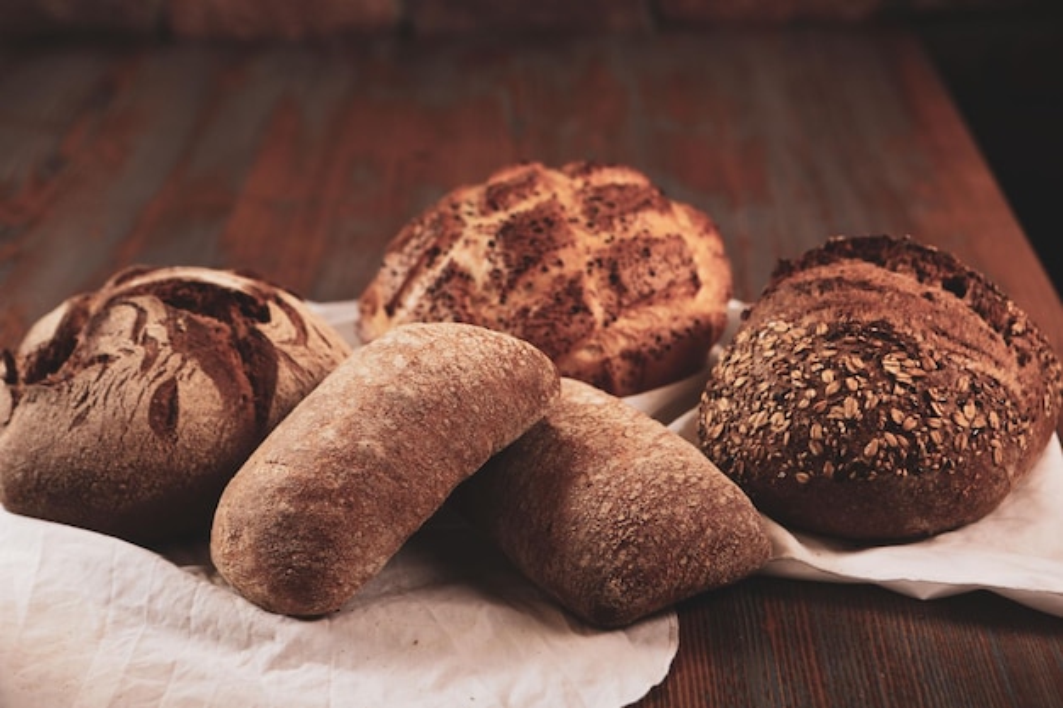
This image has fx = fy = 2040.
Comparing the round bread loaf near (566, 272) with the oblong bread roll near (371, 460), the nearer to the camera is the oblong bread roll.
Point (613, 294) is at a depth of 1049 millimetres.
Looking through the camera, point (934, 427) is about 925 millimetres away.
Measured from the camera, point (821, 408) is 934 millimetres away.
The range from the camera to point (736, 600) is 928 millimetres.
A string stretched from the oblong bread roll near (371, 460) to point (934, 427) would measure 257 millimetres.
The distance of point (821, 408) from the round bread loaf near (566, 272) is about 172 millimetres.
